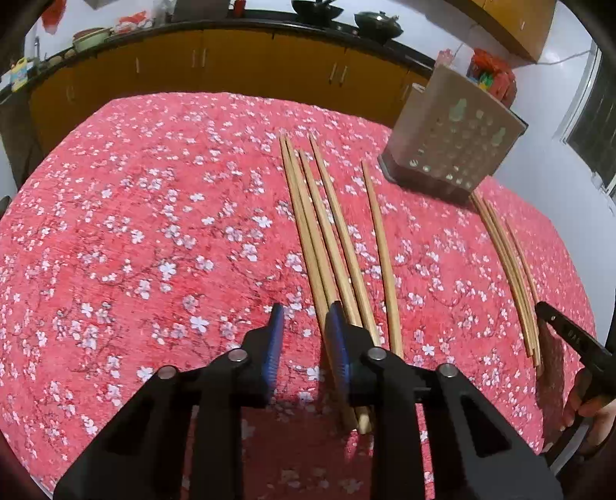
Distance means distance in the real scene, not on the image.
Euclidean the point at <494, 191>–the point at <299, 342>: 476mm
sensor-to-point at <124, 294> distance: 111mm
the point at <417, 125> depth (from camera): 187mm
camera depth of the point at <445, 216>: 234mm
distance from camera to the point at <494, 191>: 356mm
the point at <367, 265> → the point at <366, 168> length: 125mm
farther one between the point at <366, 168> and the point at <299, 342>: the point at <366, 168>
